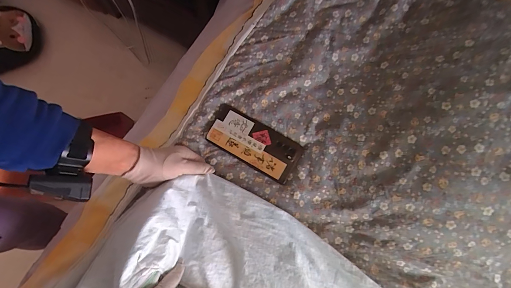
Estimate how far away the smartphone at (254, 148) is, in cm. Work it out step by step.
Edges: (214, 119), (294, 166)
Actual span parallel to the image plane ≈ 16.7 cm
Span in the image = √((294 − 214)² + (166 − 119)²) = 93 px
Focal length ≈ 280 px
Distance from the camera = focal length × actual span / span in the image = 280 × 16.7 / 93 = 50.3 cm
